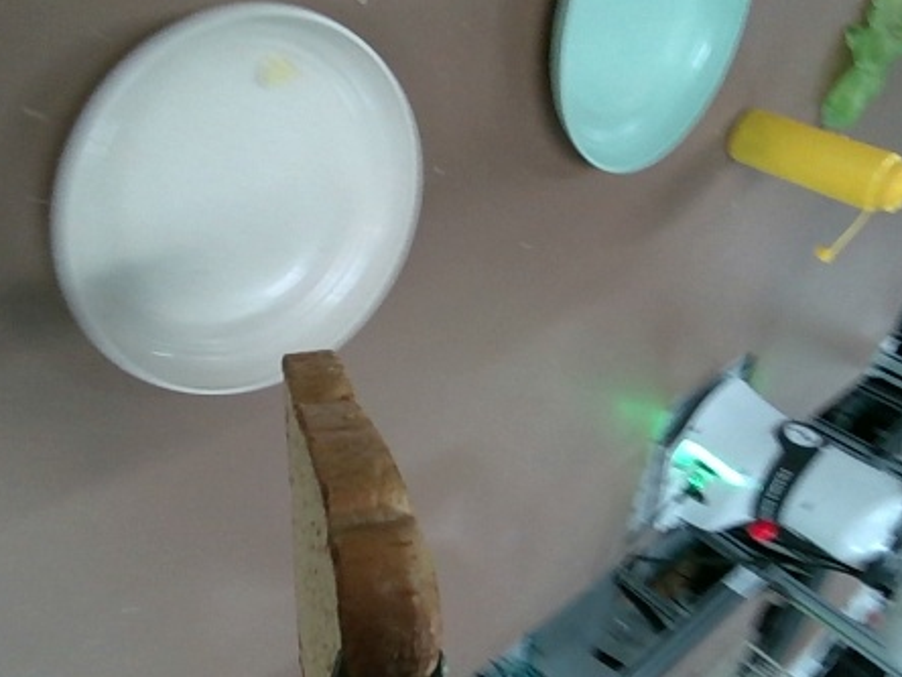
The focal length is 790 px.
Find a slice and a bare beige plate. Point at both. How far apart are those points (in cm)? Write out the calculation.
Slice: at (364, 562), depth ≈ 13.4 cm
Bare beige plate: at (238, 196), depth ≈ 39.8 cm
Difference across the image ≈ 15.6 cm
Depth difference = 39.8 - 13.4 = 26.4 cm
Total distance = √(difference across the image² + depth difference²) = √(15.6² + 26.4²) = 30.7 cm
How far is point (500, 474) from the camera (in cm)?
74.6
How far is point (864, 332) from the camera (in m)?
1.362
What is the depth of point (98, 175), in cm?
34.9
